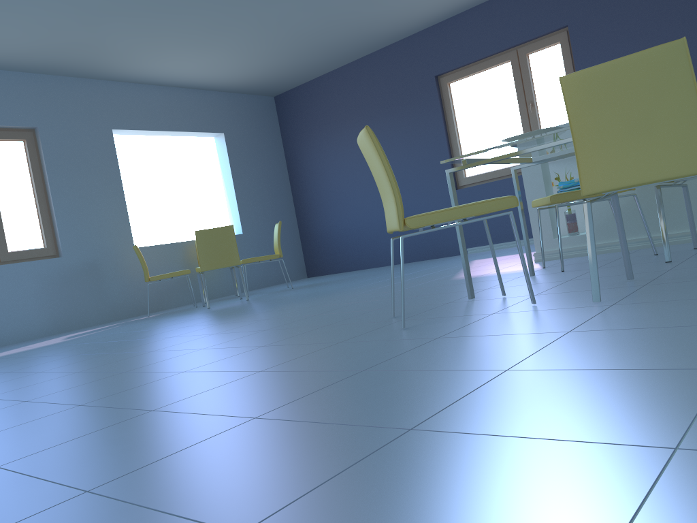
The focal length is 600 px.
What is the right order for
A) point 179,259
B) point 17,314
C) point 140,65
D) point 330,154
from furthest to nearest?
1. point 330,154
2. point 179,259
3. point 140,65
4. point 17,314

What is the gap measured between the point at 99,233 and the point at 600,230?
474 centimetres

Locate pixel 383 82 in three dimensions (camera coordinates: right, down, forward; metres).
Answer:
(0.41, -2.08, 7.02)

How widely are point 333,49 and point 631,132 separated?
5.42 m

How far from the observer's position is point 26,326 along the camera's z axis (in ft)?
18.0

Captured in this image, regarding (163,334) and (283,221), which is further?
(283,221)

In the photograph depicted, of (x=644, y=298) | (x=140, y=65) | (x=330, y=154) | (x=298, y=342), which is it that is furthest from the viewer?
(x=330, y=154)

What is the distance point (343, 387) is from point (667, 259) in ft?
6.00

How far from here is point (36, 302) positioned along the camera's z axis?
5.56 m

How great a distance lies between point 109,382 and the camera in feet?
6.79

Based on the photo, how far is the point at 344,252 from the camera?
7.75 m

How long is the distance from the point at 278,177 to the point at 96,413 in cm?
668

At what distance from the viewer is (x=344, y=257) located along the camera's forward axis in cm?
777

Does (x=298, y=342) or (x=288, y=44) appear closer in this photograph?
(x=298, y=342)

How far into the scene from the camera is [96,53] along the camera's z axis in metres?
5.60

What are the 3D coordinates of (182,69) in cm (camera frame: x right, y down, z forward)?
(-178, -205, 646)

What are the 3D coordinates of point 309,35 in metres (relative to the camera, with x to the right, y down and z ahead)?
(-0.40, -2.30, 6.15)

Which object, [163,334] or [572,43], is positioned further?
[572,43]

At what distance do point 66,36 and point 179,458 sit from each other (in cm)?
511

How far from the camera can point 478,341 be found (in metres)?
1.60

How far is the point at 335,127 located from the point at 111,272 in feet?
10.5

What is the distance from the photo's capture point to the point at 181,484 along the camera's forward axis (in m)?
0.91

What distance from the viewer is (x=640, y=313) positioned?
5.16 ft
